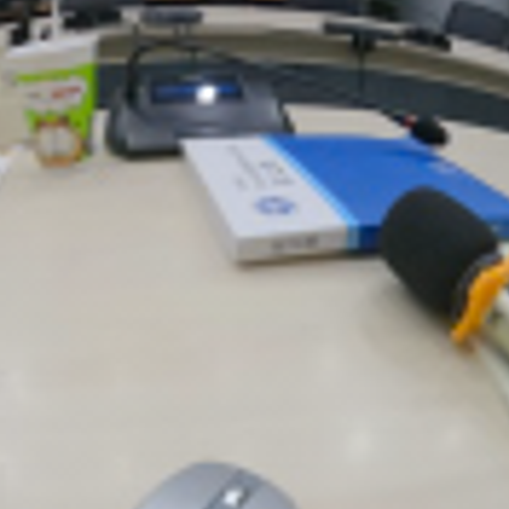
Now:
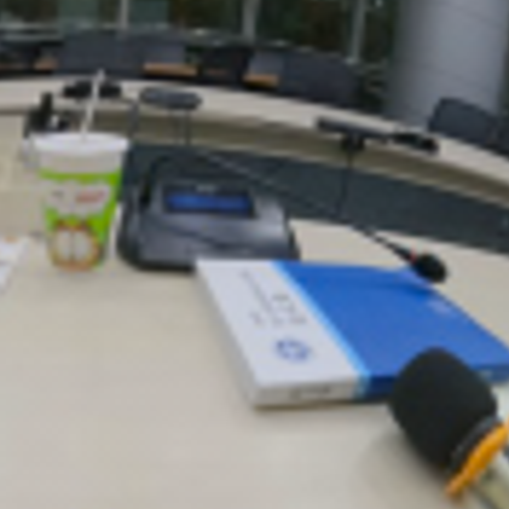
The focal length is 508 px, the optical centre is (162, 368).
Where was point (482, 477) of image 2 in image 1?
[488, 318]
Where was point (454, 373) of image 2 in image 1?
[445, 208]
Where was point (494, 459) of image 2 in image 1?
[499, 298]
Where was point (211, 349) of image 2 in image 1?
[196, 219]
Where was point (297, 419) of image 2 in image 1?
[285, 274]
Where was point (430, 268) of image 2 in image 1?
[430, 134]
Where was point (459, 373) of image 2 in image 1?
[451, 208]
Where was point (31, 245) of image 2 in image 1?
[22, 152]
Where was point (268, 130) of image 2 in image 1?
[275, 37]
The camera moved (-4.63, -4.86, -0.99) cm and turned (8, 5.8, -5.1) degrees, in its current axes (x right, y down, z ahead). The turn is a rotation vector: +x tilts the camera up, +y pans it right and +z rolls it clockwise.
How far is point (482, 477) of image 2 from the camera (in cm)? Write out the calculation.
In image 1: (488, 318)
Lens distortion: too large to triangulate
Estimated depth ≈ 28.8 cm
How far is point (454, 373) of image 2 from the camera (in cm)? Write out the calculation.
In image 1: (445, 208)
Lens distortion: too large to triangulate
Estimated depth ≈ 30.9 cm
